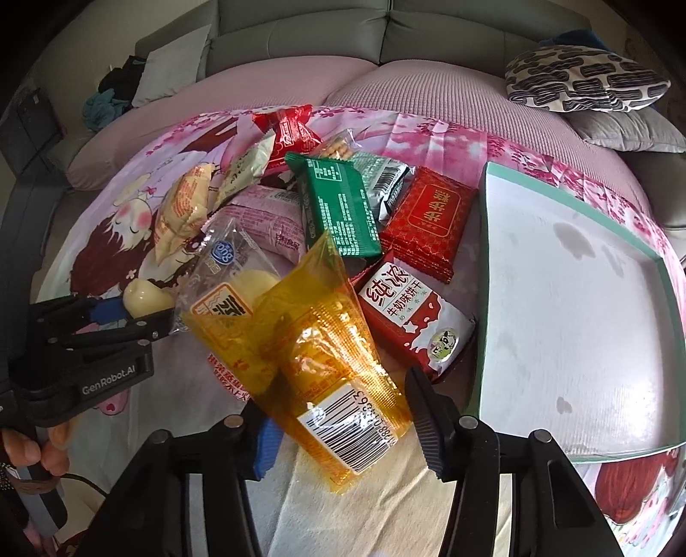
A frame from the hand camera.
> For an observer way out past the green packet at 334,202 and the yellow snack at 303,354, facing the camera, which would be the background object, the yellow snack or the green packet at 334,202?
the yellow snack
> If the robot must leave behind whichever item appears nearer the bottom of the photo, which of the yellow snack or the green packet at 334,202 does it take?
the green packet
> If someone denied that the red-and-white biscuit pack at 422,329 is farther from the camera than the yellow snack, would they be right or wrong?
wrong
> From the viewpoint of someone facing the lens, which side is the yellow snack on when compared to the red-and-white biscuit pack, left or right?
right
